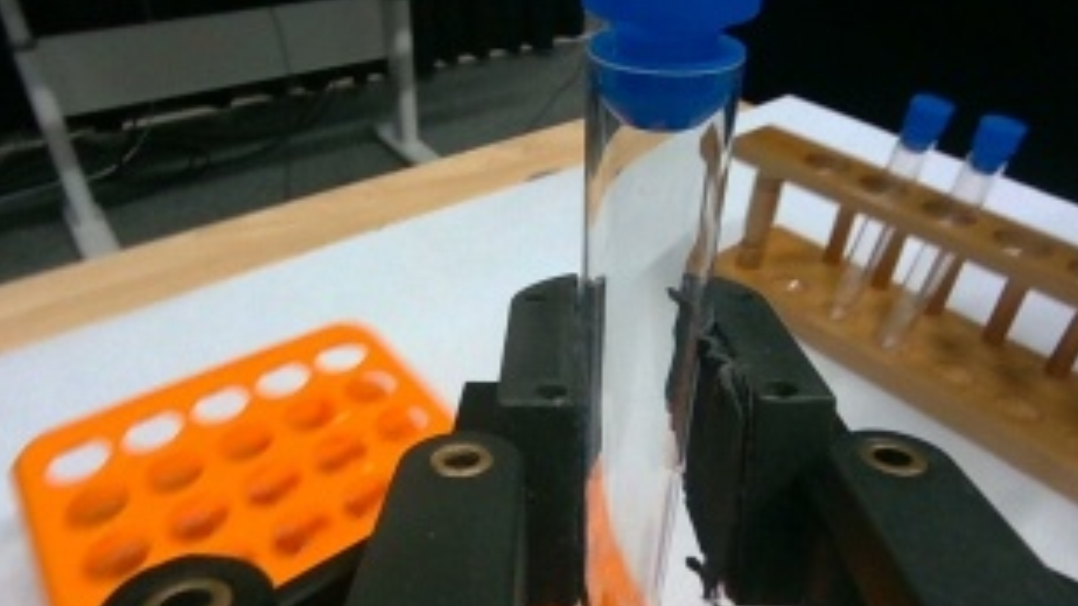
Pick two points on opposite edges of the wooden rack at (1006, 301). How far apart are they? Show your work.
Physical size ~ 8.9 cm
Opposite edges: (955, 427), (1035, 232)
Apparent size = sqrt((1035 - 955)**2 + (427 - 232)**2) = 211 px
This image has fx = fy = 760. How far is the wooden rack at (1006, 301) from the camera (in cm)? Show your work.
Depth = focal length * physical size / apparent size = 760 * 8.9 / 211 = 32.1 cm
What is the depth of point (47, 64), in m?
1.428
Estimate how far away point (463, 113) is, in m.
2.201
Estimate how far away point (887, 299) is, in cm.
39.3
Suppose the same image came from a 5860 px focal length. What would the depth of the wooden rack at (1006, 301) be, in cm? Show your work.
Depth = focal length * physical size / apparent size = 5860 * 8.9 / 211 = 247.2 cm
